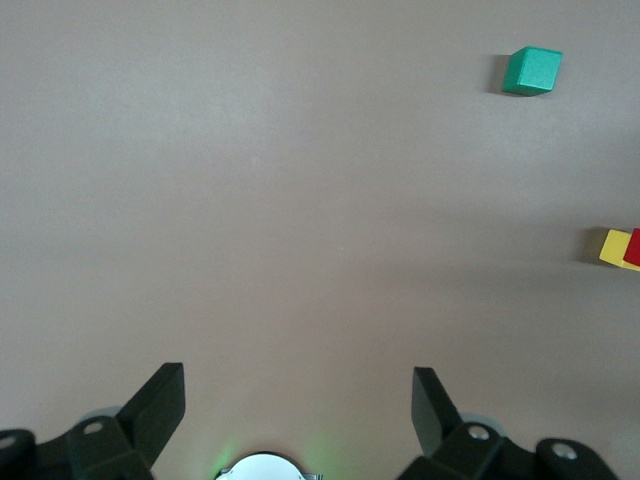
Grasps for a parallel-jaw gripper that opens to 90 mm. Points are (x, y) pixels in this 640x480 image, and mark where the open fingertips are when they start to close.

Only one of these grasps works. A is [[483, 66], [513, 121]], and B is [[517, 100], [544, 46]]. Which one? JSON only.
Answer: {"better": "B", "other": "slips"}

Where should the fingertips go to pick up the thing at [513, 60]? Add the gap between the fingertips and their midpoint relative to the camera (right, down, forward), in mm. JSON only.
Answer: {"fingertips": [[499, 69], [558, 76]], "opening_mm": 83, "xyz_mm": [287, -238, 535]}

